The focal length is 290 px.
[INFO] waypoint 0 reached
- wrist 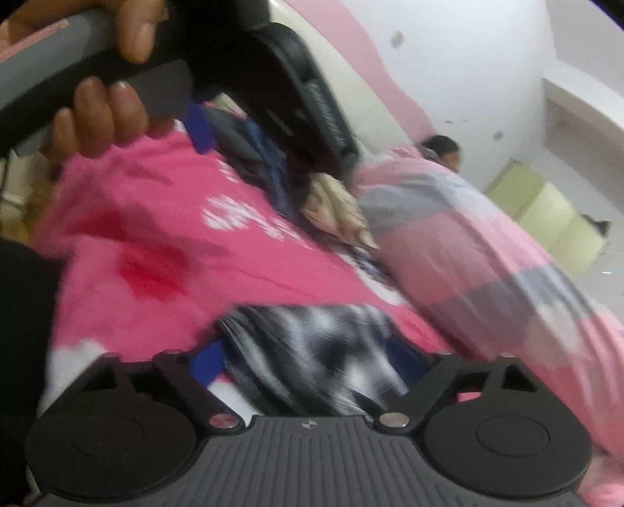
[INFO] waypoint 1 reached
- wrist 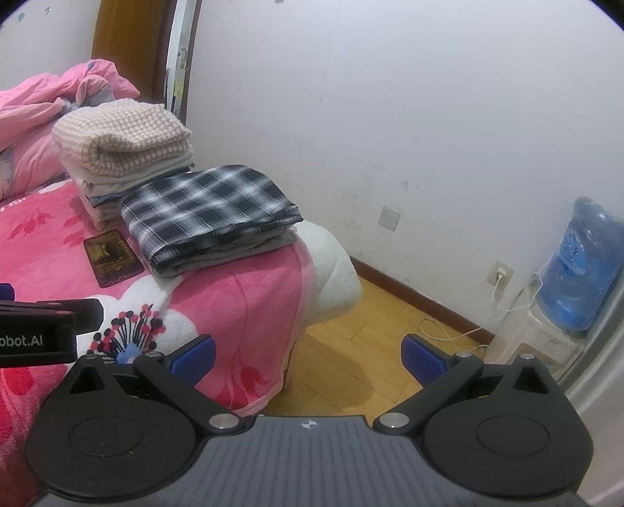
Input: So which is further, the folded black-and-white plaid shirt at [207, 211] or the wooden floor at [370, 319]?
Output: The wooden floor.
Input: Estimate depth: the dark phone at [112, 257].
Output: About 0.406 m.
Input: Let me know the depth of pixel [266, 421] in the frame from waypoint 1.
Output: About 0.057 m.
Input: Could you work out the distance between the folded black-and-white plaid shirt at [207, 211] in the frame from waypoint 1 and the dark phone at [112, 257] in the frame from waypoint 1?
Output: About 0.183 m.
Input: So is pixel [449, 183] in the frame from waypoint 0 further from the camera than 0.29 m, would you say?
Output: Yes.
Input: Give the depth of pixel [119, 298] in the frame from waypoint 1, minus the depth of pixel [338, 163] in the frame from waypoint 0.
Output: 0.181 m.
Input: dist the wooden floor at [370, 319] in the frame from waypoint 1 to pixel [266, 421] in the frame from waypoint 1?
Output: About 1.157 m.
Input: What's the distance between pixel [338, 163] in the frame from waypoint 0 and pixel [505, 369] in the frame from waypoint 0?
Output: About 0.140 m.
